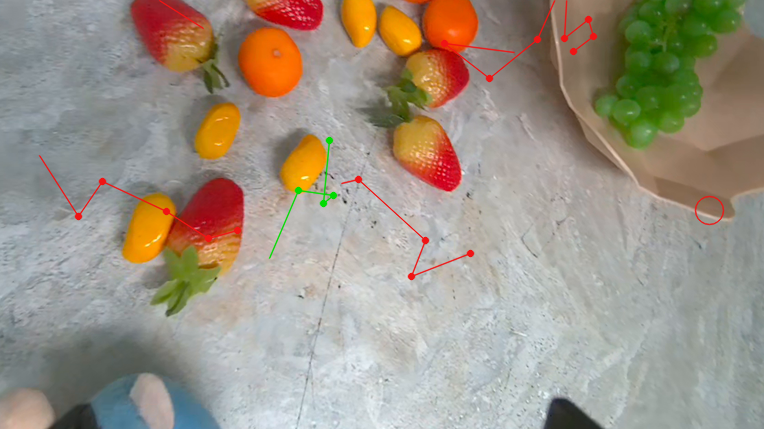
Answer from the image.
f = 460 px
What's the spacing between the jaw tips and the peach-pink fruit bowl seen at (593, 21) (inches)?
The peach-pink fruit bowl seen at (593, 21) is located 17.1in from the end effector's fingertips.
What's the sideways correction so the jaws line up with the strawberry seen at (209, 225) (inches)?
Taken left-right from the claw, the strawberry seen at (209, 225) is located 2.5in left.
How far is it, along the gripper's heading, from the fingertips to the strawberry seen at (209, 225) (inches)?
Depth-wise, along the approach, the strawberry seen at (209, 225) lies in front of the fingers by 6.1in.
